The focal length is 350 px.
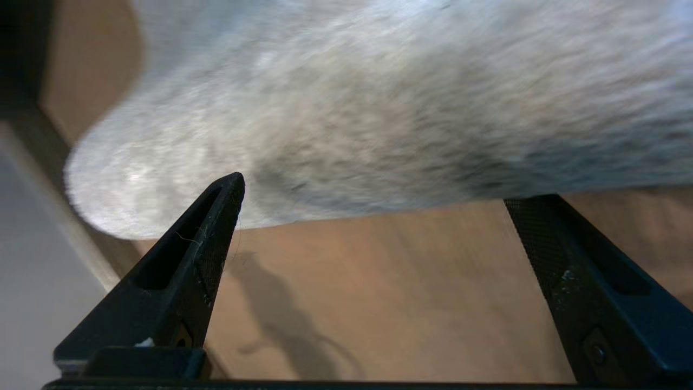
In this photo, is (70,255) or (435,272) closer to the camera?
(435,272)

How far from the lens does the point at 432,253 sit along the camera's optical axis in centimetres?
25.3

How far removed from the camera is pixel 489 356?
0.265 meters

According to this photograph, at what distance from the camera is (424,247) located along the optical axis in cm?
25.6

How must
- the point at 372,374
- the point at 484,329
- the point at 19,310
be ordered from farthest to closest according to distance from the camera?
the point at 19,310 → the point at 372,374 → the point at 484,329

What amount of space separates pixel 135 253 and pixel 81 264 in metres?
0.077

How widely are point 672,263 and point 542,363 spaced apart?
0.112 meters

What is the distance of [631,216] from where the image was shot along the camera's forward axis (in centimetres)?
16.6

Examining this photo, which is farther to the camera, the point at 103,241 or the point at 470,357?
the point at 103,241

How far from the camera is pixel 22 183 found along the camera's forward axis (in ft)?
1.721

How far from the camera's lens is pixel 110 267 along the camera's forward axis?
1.933 ft

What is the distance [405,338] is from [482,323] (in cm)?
8.6

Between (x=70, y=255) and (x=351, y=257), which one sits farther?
(x=70, y=255)

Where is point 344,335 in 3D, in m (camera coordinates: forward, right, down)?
(0.377, -0.004, 0.149)

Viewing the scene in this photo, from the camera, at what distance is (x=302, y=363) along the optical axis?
1.553 feet

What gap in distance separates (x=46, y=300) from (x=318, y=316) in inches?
17.68

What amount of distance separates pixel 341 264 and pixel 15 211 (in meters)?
0.525

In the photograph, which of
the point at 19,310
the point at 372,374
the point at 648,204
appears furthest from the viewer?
the point at 19,310

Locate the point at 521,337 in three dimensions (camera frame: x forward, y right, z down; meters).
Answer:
(0.239, 0.120, 0.097)

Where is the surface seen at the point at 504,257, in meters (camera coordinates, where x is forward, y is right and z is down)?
(0.219, 0.099, 0.038)

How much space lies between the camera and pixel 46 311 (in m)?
0.526

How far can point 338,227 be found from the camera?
0.306 meters

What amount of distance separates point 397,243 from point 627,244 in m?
0.142
